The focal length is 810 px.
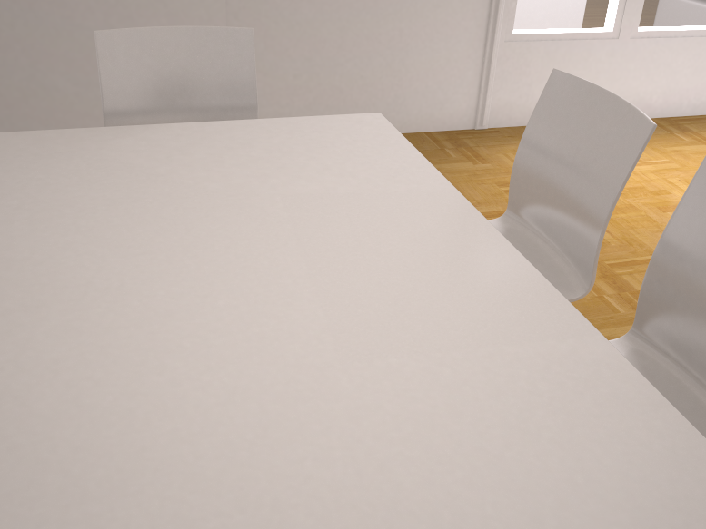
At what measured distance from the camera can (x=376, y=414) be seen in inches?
49.0

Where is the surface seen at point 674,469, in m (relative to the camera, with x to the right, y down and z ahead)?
(0.47, 0.30, 1.17)

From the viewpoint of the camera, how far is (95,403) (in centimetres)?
123

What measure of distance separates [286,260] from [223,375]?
0.39m

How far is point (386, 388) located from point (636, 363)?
0.82 metres

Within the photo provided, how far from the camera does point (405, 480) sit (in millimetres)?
1125

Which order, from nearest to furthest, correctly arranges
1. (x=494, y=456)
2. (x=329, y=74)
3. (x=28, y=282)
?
(x=494, y=456)
(x=28, y=282)
(x=329, y=74)

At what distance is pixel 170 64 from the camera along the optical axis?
2476 mm

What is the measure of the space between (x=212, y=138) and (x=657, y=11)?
133 inches

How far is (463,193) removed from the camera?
375 centimetres

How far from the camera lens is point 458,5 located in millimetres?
4148

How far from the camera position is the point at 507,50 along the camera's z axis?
4362 mm

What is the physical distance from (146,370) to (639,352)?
1158mm

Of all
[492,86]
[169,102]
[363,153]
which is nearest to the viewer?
[363,153]

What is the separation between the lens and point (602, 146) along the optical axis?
2075 mm

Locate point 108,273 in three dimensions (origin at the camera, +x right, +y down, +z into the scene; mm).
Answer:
(-473, 17, 1568)

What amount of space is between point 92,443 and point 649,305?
1283 millimetres

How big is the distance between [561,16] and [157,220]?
10.9 feet

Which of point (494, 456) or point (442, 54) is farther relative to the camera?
point (442, 54)

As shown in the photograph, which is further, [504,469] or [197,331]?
[197,331]

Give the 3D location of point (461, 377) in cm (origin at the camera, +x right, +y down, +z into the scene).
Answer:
(18, 19, 133)

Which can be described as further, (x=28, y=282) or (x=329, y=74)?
(x=329, y=74)

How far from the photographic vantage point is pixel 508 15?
427 cm
